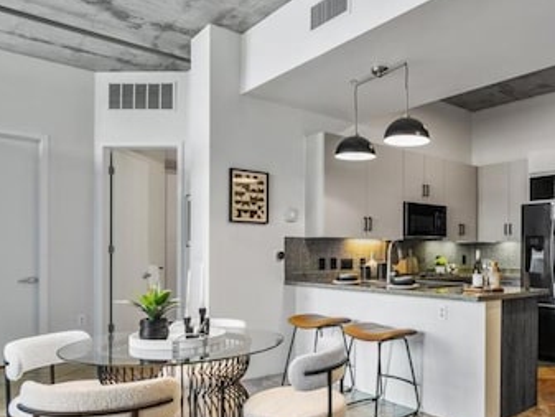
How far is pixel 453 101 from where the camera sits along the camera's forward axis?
22.0ft

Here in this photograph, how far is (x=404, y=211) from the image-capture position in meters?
5.76

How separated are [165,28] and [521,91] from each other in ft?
13.6

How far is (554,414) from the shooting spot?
3.44m

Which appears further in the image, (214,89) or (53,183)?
(53,183)

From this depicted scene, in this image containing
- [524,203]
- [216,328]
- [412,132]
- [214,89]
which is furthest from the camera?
[524,203]

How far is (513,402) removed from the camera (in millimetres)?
3412

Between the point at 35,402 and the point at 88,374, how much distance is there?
4008 millimetres

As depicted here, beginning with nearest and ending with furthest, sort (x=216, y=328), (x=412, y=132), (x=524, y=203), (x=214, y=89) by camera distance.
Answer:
(x=216, y=328)
(x=412, y=132)
(x=214, y=89)
(x=524, y=203)

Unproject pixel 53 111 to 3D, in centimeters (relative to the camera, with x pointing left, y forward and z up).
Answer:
(232, 616, 100)

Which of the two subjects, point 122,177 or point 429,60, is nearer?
point 429,60

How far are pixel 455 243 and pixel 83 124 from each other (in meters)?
4.76

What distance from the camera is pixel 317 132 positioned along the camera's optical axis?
5.59 metres

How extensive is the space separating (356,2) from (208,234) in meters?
2.32

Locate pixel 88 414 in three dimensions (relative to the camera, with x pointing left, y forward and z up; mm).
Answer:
(638, 1844, -716)

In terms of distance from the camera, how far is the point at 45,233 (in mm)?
6000

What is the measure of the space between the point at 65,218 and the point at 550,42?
514 cm

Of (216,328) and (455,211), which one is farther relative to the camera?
(455,211)

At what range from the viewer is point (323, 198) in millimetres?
5182

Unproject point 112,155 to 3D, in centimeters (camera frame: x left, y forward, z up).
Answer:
(179, 629, 56)

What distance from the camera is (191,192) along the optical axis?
520cm

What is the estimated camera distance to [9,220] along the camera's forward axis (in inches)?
233

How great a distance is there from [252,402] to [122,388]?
0.88 metres
